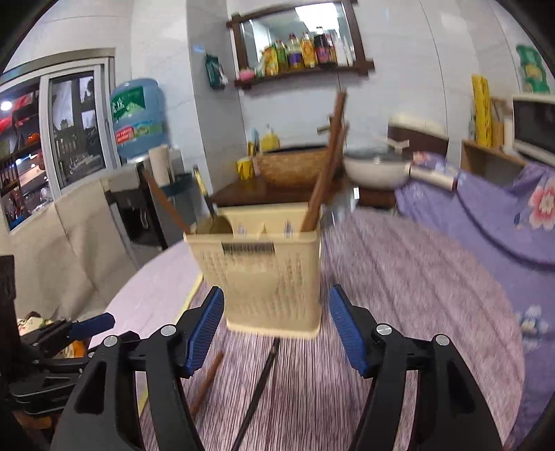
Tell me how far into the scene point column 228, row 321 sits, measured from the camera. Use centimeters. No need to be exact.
approximately 28 centimeters
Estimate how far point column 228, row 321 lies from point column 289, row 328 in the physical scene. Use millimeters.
approximately 89 millimeters
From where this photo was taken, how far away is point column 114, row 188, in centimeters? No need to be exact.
approximately 82 centimeters
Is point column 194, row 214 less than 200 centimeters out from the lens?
yes
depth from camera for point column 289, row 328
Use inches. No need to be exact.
approximately 10 inches
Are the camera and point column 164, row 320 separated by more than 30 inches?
no
